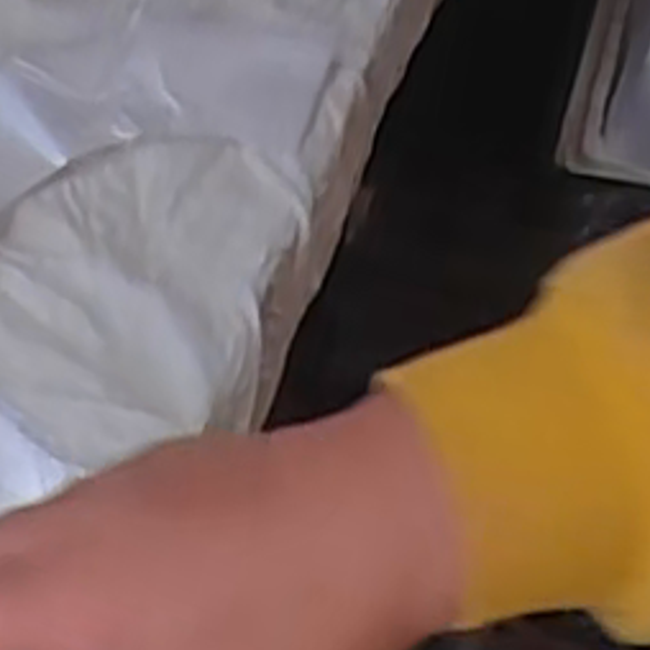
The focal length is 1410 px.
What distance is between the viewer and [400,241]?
84.4cm

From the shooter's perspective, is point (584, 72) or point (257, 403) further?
point (584, 72)

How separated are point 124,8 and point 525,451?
0.34 metres

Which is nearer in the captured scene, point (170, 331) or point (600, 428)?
point (600, 428)

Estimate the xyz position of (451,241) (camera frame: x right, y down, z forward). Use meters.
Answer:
(0.076, -0.050, 0.859)

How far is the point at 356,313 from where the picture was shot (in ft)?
2.43

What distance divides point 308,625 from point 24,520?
8.4cm

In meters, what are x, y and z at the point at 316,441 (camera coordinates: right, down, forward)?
(-0.002, 0.030, 0.364)

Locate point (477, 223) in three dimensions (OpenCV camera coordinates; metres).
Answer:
(0.092, -0.062, 0.868)

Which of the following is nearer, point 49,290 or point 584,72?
point 49,290

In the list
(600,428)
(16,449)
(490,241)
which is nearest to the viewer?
(600,428)

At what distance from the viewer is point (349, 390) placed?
2.471 ft

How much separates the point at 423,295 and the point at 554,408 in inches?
16.87

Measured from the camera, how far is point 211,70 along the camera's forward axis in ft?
1.93

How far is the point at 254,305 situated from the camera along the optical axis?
51.2cm

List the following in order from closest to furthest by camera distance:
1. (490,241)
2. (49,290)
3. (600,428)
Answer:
(600,428)
(49,290)
(490,241)

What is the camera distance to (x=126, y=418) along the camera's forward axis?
467 millimetres

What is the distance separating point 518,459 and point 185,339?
0.606ft

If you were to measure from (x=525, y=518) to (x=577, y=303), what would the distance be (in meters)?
0.06

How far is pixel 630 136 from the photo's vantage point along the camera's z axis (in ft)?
2.91

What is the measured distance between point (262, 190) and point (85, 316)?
94 mm

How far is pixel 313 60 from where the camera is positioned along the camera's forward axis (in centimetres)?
61.2

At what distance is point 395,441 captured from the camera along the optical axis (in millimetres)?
351
